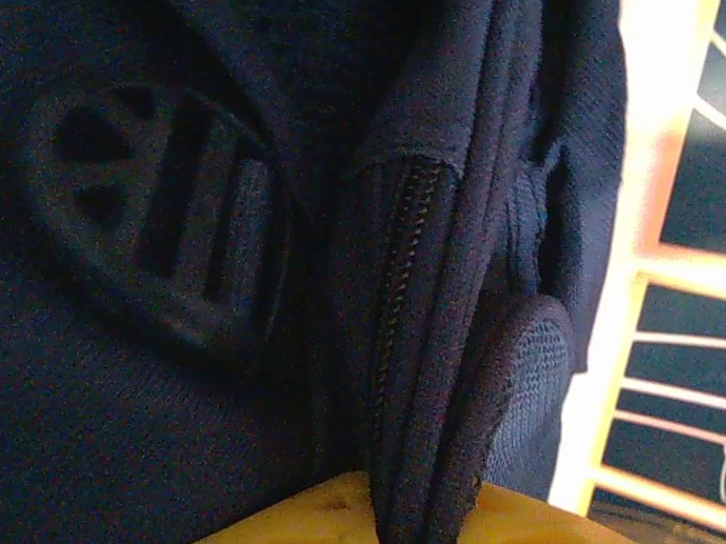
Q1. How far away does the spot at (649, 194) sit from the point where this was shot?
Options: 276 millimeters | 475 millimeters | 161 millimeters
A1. 475 millimeters

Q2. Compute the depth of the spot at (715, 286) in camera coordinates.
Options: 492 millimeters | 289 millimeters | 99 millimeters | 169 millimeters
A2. 492 millimeters

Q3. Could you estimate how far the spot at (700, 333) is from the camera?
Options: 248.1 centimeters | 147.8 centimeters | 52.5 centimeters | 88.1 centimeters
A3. 52.5 centimeters

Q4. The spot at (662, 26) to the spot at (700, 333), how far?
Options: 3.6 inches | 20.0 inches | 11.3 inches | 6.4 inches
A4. 11.3 inches

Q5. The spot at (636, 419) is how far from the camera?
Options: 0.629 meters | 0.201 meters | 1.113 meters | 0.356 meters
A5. 0.629 meters

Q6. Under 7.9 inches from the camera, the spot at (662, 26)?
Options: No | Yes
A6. No

